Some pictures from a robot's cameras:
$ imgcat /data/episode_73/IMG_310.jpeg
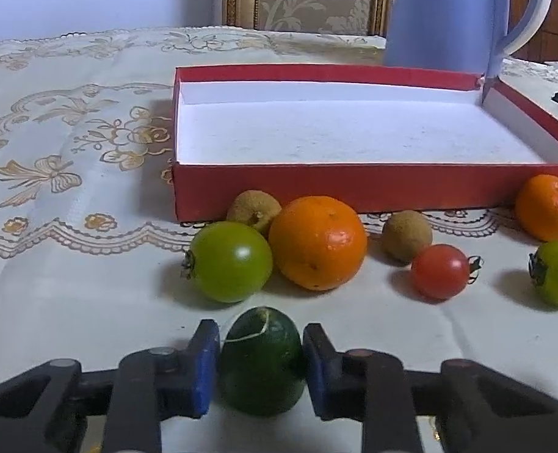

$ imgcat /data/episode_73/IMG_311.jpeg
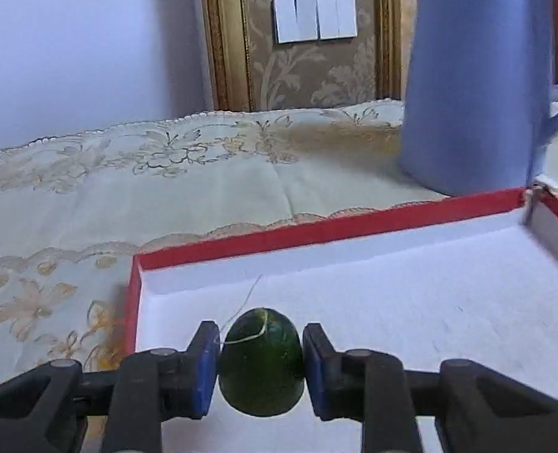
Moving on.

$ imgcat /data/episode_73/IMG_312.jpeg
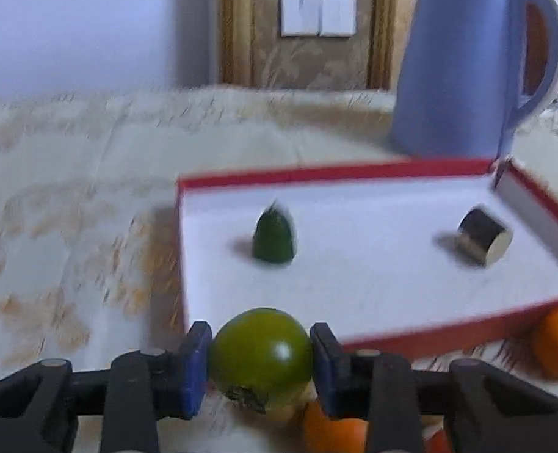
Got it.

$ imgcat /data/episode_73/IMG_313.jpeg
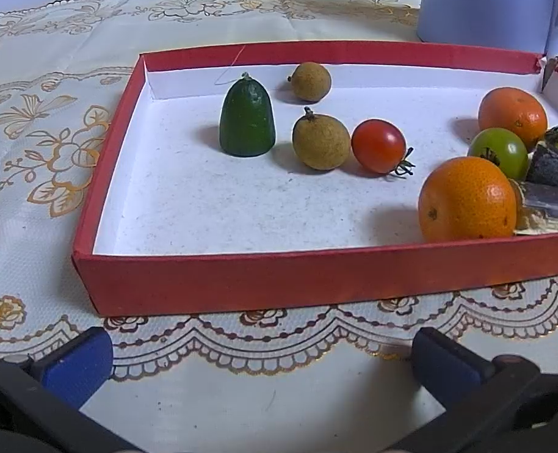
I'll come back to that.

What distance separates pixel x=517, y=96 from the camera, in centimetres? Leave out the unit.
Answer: 23.9
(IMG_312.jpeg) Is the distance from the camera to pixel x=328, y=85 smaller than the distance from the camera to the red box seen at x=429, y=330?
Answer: no
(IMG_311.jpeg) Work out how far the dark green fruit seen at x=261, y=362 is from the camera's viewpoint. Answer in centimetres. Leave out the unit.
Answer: 12.9
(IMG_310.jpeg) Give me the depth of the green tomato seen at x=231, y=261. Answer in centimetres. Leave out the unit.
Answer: 18.2
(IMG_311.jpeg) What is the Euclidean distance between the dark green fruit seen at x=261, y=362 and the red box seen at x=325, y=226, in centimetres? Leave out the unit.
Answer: 18.9
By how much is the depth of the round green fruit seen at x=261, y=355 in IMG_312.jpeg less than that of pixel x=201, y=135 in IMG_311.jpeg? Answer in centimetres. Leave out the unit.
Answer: 43.0
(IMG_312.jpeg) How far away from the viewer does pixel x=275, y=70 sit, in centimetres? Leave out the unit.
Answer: 93.5
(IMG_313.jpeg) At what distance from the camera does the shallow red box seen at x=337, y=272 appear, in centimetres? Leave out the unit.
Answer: 15.3
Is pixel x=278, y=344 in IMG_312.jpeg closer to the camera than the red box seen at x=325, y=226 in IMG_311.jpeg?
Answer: yes
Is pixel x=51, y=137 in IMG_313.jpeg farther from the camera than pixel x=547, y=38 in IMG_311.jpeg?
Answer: no
